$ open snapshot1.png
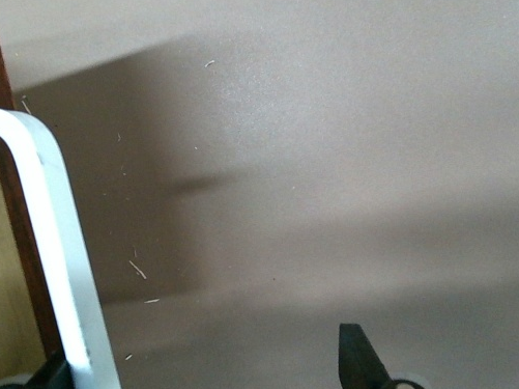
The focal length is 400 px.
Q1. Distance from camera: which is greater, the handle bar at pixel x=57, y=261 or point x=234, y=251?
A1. point x=234, y=251

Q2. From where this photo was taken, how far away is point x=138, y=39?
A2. 26.5 cm

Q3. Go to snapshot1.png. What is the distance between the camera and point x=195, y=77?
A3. 26.2 cm

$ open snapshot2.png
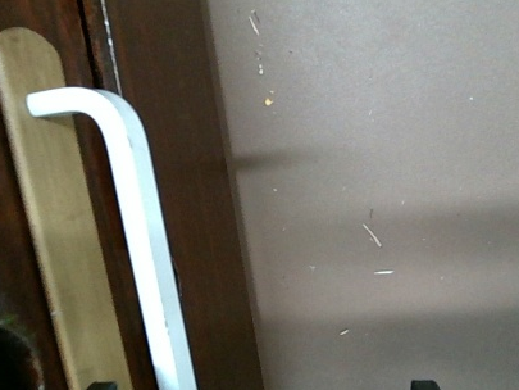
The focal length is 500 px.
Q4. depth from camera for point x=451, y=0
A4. 26.1 cm

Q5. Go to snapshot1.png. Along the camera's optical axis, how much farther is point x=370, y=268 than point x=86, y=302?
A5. 13.5 cm

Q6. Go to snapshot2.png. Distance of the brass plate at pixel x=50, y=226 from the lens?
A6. 16.2 cm

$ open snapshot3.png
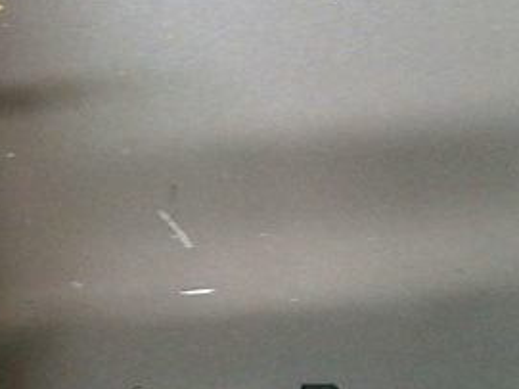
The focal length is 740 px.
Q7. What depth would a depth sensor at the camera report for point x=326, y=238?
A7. 26.7 cm

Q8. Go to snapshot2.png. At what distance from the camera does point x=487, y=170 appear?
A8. 27.0 cm

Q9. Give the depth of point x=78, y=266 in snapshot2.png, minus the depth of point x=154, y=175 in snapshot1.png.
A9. -10.3 cm

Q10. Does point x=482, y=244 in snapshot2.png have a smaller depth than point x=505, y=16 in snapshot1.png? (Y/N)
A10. N

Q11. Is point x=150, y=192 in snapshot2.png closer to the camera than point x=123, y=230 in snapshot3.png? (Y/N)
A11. Y

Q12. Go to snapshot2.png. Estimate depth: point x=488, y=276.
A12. 28.0 cm

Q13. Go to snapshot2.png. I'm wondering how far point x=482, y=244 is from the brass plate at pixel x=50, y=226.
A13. 22.7 cm

